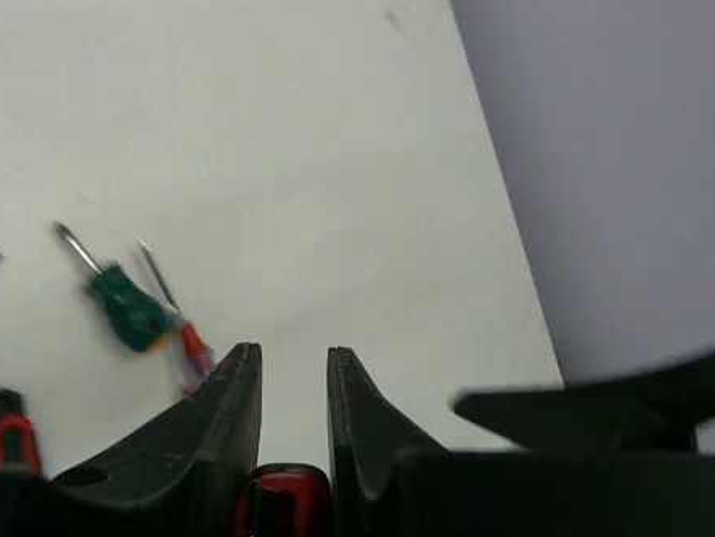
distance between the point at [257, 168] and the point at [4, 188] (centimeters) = 19
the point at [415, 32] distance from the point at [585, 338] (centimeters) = 39
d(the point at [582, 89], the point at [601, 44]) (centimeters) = 5
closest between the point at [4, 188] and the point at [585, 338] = point at [4, 188]
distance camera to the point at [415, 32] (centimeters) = 65
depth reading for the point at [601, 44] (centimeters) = 66
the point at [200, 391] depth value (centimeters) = 11
